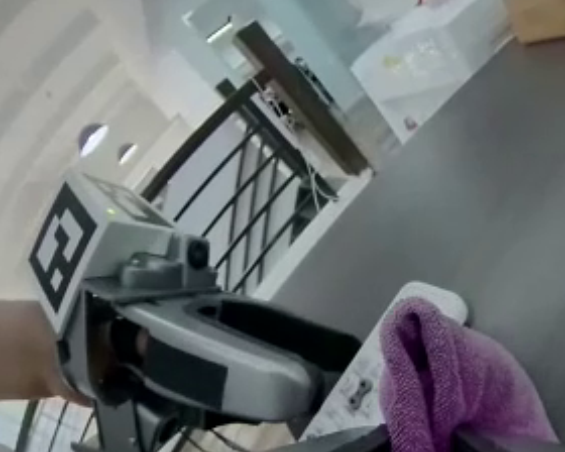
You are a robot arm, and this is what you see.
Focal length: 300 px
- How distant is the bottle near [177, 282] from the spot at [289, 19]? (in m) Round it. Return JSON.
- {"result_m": null}
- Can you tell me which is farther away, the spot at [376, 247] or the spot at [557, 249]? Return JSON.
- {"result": "spot at [376, 247]"}
